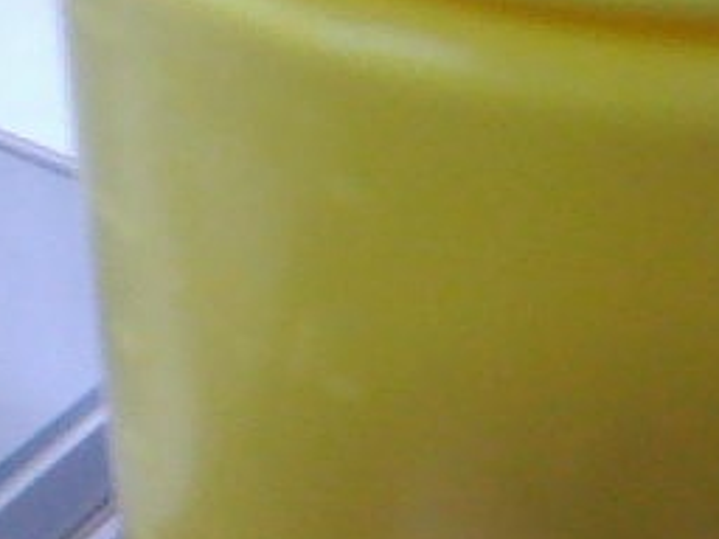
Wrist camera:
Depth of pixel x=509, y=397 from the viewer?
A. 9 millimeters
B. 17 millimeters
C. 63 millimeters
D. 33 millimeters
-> C. 63 millimeters
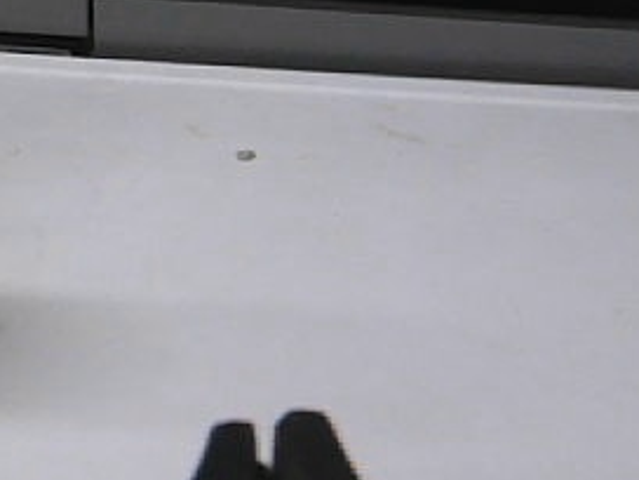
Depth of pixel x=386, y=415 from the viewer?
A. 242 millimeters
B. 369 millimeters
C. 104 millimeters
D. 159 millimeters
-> B. 369 millimeters
